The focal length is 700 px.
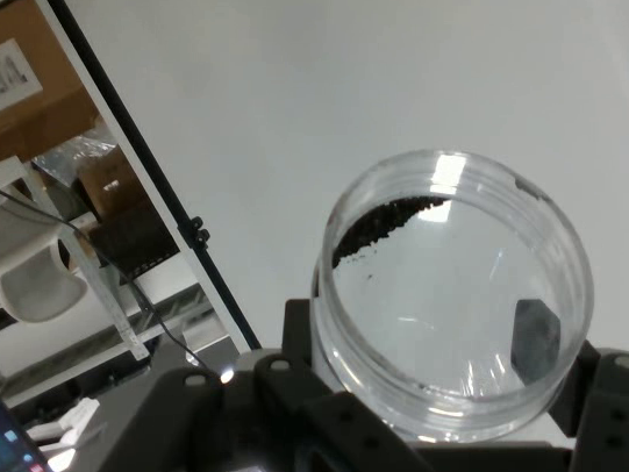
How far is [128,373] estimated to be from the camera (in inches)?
152.82

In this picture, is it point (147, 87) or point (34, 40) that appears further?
point (34, 40)

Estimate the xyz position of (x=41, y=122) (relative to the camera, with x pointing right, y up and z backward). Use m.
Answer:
(-0.493, 0.205, -1.276)

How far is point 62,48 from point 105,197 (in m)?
0.744

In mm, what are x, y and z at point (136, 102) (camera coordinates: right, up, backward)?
(-285, 213, -1130)

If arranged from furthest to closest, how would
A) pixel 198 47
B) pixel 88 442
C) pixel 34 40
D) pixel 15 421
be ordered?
pixel 88 442 → pixel 34 40 → pixel 198 47 → pixel 15 421

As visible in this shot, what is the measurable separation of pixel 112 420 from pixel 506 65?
3.320 metres

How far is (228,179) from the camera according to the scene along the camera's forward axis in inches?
44.97

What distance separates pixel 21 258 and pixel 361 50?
155.7 centimetres

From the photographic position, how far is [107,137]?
1.350 m

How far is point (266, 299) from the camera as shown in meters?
1.208

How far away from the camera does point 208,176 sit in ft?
3.754

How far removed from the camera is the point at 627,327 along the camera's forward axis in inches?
44.58

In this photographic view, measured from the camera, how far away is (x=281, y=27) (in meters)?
1.065

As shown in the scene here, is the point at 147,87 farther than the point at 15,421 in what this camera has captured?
Yes

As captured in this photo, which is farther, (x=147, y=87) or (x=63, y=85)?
(x=63, y=85)

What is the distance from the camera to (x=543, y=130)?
1.042 m

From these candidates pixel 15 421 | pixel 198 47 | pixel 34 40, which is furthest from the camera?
pixel 34 40

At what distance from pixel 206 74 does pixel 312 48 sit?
0.564 feet

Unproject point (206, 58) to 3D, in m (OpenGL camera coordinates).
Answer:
(-0.168, 0.275, -1.095)

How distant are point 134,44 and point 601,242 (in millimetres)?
785

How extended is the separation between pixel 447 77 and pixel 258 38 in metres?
0.289

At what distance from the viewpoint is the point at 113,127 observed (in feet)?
3.308
